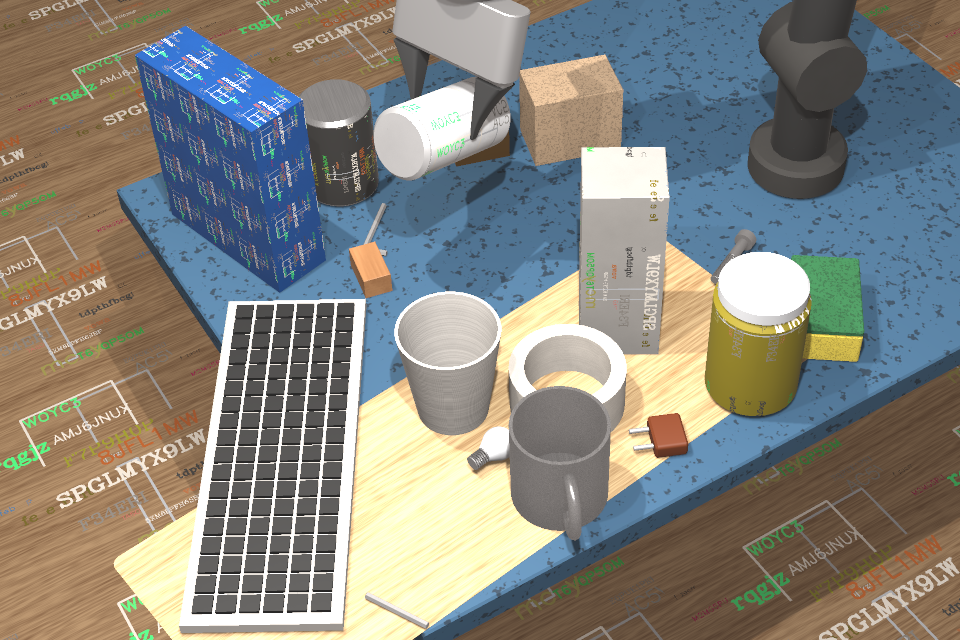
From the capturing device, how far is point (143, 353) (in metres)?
2.35

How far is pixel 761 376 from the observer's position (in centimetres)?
136.3

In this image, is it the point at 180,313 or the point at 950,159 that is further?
the point at 180,313

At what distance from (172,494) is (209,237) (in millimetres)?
686

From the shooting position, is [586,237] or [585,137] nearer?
[586,237]

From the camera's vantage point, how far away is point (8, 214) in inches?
101.11

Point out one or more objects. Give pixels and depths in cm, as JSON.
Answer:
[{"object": "jar", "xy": [757, 333], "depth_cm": 132.5}, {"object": "can", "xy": [341, 141], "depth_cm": 155.0}]

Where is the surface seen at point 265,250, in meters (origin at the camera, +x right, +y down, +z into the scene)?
(-0.202, -0.065, 1.502)

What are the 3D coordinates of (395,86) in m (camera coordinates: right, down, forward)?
(-0.093, -0.256, 1.746)

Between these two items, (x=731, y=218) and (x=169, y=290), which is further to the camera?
(x=169, y=290)

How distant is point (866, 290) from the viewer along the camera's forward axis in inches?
59.46

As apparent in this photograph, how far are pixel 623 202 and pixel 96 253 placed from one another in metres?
1.38

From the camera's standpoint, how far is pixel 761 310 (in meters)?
1.31

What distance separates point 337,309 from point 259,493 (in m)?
0.22

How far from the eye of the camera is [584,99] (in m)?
1.60

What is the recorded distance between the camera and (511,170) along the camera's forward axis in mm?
1645

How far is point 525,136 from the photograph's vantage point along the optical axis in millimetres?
1667

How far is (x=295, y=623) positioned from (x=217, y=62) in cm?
52.2
